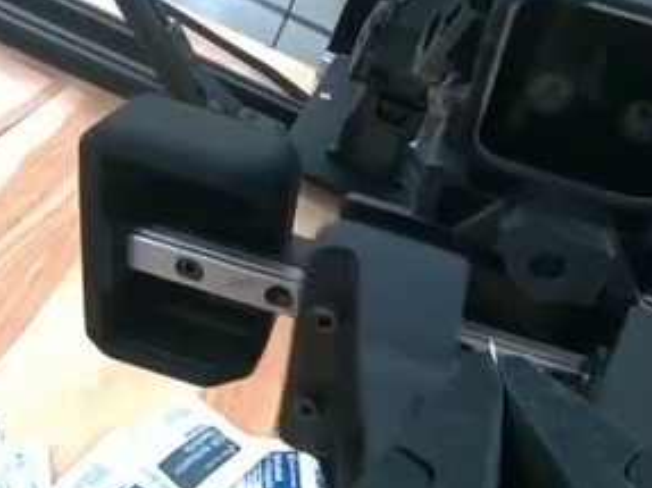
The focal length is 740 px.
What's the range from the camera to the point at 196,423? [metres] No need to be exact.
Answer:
0.37m from the camera.
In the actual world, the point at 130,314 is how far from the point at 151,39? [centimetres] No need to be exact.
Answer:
Just about 40cm.
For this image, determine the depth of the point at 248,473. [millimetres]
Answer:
About 361mm from the camera.
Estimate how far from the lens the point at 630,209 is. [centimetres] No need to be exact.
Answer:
I'd say 14cm.
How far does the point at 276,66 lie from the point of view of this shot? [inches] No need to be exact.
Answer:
The point at 276,66 sits about 26in away.
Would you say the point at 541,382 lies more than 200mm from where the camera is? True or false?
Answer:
False
